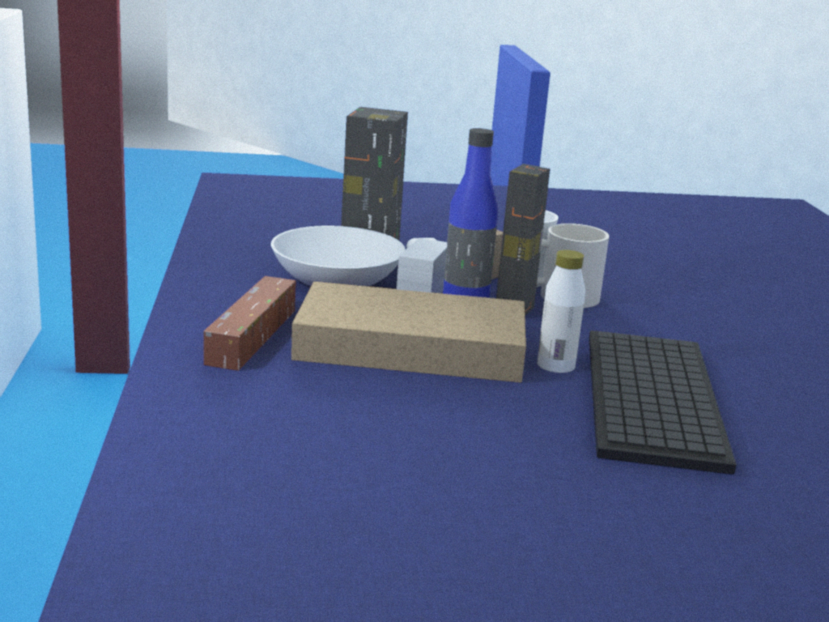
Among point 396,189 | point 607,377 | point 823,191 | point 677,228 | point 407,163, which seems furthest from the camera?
point 407,163

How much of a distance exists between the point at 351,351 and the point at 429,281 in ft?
0.725

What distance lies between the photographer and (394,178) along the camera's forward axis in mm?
1477

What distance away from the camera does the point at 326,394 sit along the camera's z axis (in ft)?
3.644

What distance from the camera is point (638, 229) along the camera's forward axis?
1.769 m

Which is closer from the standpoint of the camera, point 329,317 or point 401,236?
point 329,317

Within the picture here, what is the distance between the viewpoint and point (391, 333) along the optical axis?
3.816 ft

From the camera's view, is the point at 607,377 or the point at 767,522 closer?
the point at 767,522

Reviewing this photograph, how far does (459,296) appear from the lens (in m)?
1.282

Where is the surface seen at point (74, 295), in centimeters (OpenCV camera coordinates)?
(-96.5, -4.5, 302.7)

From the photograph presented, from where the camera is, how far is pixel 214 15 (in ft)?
19.453

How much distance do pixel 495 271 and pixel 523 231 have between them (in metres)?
0.179

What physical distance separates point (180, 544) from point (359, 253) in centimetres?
70.3

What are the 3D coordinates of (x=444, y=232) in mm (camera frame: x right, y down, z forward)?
(46, -123, 1675)

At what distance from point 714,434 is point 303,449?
0.403 m

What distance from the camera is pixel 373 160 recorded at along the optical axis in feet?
4.806

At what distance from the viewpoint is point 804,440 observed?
1089 mm
